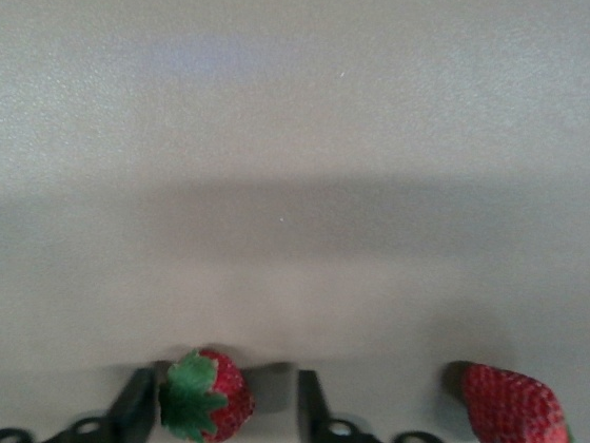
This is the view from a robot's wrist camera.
The span of the strawberry at column 207, row 403 from edge to edge is 3.1cm.
The distance from the camera to the strawberry at column 207, row 403 is 13.4cm.
